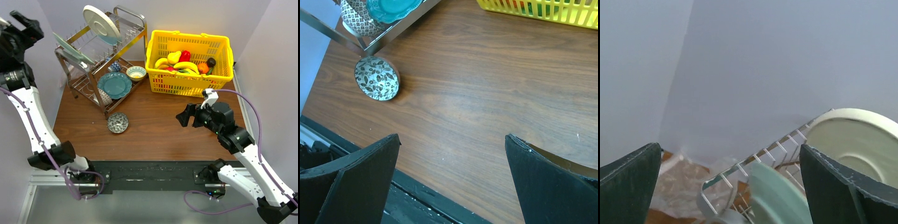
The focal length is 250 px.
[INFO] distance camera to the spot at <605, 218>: 9cm
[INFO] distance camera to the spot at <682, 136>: 72cm
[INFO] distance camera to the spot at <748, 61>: 54cm
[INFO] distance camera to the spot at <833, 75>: 53cm
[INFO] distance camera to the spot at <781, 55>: 52cm
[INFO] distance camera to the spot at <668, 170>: 69cm
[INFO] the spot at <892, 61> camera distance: 49cm
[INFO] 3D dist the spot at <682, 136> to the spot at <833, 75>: 45cm
